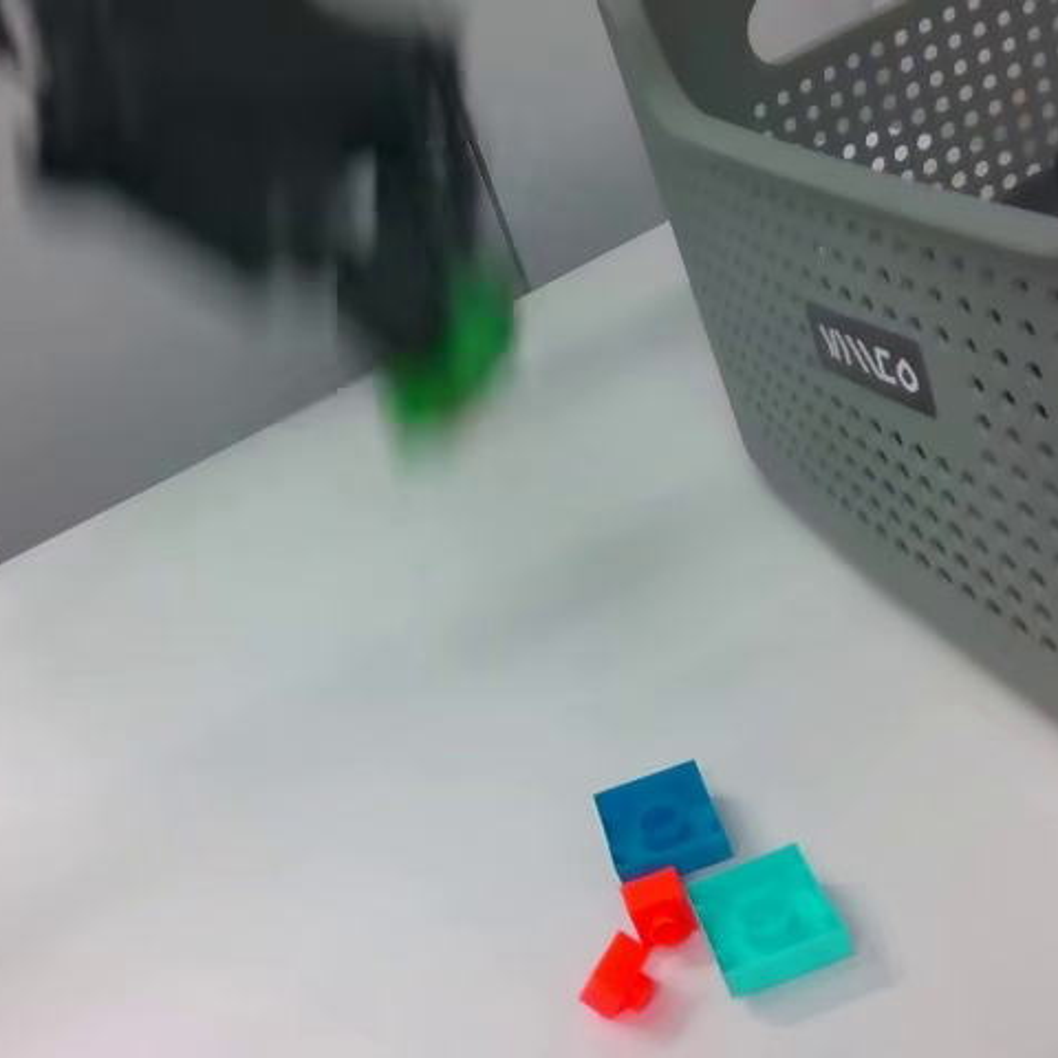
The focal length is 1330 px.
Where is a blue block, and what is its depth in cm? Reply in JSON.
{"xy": [660, 816], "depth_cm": 37.8}
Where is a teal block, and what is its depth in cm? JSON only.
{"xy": [772, 926], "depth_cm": 33.6}
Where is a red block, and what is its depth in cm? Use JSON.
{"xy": [616, 990], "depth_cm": 33.8}
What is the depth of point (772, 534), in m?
0.481
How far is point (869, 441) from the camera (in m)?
0.376
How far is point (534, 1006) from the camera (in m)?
0.356
